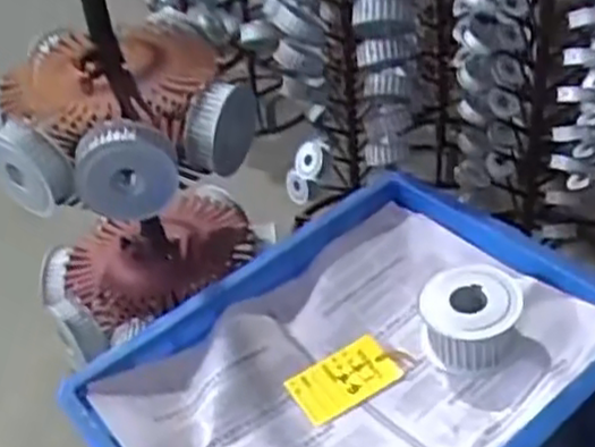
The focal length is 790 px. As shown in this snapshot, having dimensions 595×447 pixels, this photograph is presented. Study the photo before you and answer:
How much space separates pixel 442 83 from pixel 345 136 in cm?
22.2

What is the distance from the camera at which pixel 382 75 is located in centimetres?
92.3

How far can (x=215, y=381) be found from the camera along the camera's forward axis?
0.66 metres

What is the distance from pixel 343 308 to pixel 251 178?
0.57 meters

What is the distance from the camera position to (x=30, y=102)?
2.648 feet

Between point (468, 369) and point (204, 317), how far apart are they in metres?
0.23

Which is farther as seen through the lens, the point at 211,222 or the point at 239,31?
the point at 239,31

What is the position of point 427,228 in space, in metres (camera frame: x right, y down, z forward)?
(0.126, 0.005, 0.773)

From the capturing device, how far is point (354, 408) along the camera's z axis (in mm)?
657

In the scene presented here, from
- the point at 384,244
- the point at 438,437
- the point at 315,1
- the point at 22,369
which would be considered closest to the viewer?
the point at 438,437

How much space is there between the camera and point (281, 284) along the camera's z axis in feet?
2.40

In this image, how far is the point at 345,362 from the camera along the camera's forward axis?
684 millimetres

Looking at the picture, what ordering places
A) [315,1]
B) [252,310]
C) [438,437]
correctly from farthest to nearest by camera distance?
[315,1] → [252,310] → [438,437]

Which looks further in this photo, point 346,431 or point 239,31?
point 239,31

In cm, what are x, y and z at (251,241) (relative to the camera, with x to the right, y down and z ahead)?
(-5.6, 2.1, 96.4)

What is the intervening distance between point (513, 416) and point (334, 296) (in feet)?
0.63

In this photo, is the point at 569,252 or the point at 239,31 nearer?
the point at 569,252

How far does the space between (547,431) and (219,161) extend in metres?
0.39

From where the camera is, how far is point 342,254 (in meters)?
0.76

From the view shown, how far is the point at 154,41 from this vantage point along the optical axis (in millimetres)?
809

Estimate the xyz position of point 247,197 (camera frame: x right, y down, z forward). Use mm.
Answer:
(-81, -42, 1294)

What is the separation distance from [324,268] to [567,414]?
10.04 inches

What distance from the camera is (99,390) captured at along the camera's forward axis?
635 millimetres
